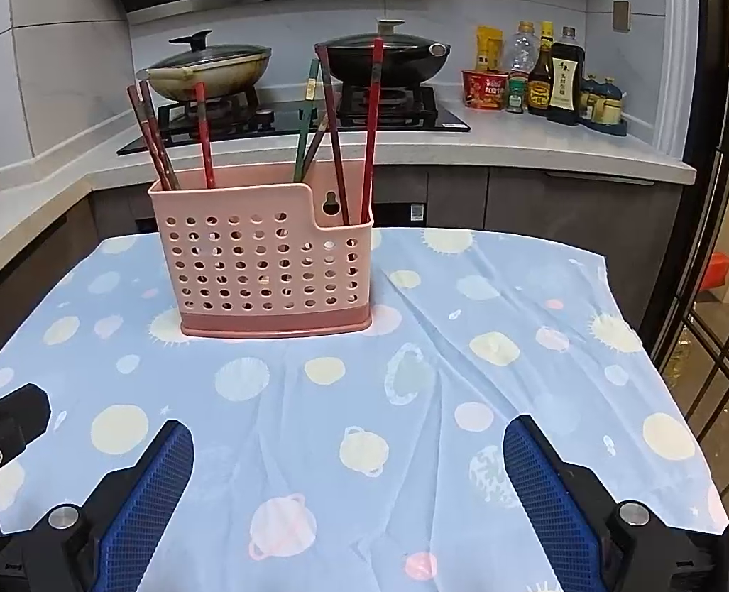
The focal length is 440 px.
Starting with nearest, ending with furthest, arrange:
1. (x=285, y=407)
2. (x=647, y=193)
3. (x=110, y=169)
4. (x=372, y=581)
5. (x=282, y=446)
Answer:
(x=372, y=581)
(x=282, y=446)
(x=285, y=407)
(x=110, y=169)
(x=647, y=193)

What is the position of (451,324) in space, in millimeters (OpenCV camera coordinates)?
(83, 27, 416)

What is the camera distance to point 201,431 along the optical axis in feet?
1.00

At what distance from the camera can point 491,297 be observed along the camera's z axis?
456mm

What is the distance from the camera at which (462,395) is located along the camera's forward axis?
1.112 feet

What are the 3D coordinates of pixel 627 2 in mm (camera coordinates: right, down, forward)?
(737, -818, 854)

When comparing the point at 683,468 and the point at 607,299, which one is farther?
the point at 607,299

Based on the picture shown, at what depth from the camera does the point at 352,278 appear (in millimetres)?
385

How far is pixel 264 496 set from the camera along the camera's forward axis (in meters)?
0.26

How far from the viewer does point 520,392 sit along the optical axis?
339mm

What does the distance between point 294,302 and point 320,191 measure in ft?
0.34

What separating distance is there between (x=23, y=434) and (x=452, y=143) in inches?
30.92

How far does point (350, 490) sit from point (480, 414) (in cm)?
11.8

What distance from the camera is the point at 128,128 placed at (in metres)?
1.12

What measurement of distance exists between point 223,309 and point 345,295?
0.367 ft

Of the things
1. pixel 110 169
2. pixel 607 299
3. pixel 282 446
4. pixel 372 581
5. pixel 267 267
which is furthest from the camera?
pixel 110 169

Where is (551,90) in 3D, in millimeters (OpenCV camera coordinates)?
(502, -551, 1014)

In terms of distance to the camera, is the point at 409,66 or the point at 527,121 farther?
the point at 527,121

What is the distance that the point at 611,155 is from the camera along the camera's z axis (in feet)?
2.59

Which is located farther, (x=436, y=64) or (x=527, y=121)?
(x=527, y=121)

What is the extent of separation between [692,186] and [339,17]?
1.05 meters

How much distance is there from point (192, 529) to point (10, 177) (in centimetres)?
92.3

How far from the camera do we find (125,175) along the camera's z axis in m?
0.75
